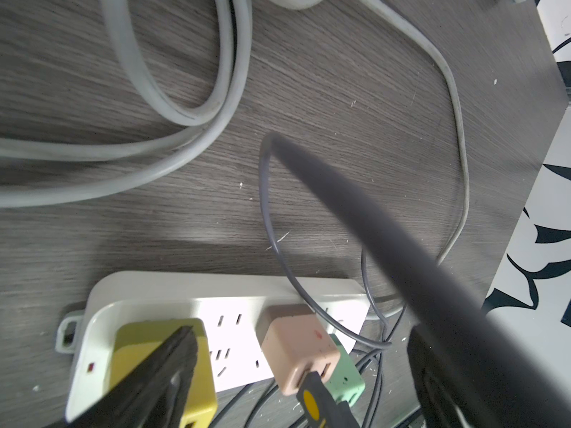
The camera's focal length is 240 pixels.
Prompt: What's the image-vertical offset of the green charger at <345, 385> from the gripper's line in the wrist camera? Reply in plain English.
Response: In the wrist view, the vertical jog that puts the tool tip in line with the green charger at <345, 385> is 9.5 cm down.

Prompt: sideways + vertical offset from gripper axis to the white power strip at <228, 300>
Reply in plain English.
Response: To center the white power strip at <228, 300> on the tool axis, the gripper moves 4.3 cm to the left and 2.9 cm down.

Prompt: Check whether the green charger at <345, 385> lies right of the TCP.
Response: Yes.

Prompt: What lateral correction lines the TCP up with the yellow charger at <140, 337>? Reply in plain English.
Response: Taken left-right from the claw, the yellow charger at <140, 337> is located 7.5 cm to the left.

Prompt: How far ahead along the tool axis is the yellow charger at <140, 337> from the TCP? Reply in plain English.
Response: Measured along the approach axis, the fingertips are short of the yellow charger at <140, 337> by 1.3 cm.

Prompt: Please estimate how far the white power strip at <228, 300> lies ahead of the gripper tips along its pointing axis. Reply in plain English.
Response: Only counting the approach direction, the white power strip at <228, 300> is forward of the fingertip plane by 4.6 cm.

